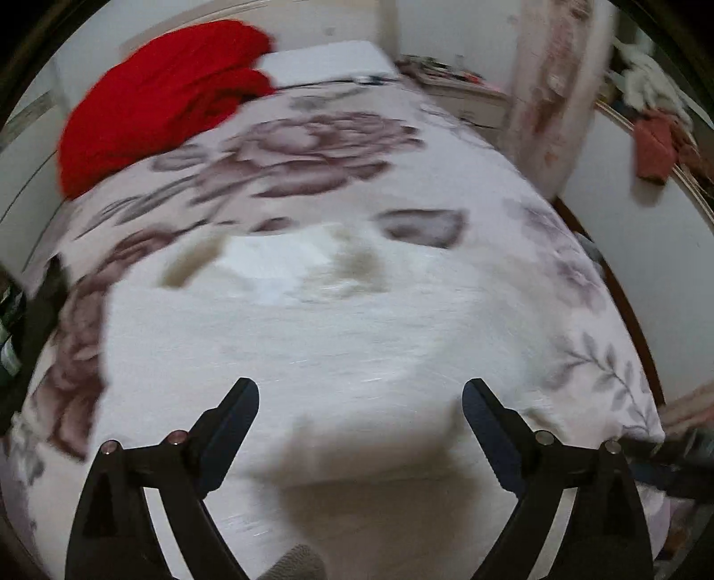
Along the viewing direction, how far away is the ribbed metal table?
Ribbed metal table not visible.

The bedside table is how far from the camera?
Around 98.4 cm.

